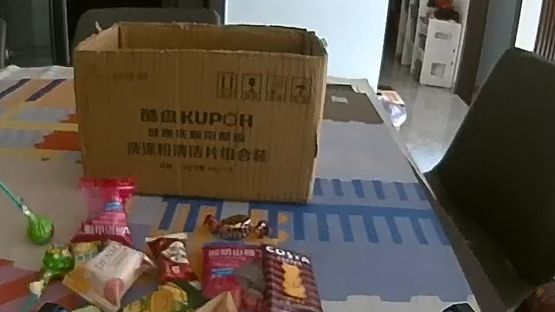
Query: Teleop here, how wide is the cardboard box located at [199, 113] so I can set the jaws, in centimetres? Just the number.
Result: 22.2
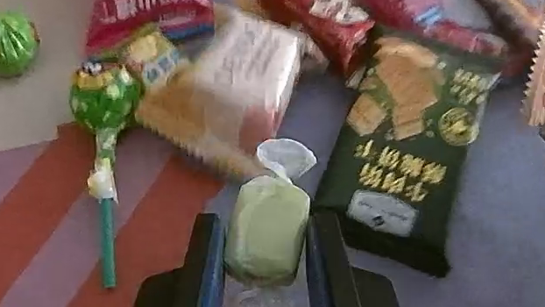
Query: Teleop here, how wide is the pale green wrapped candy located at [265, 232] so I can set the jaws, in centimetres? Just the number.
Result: 1.7
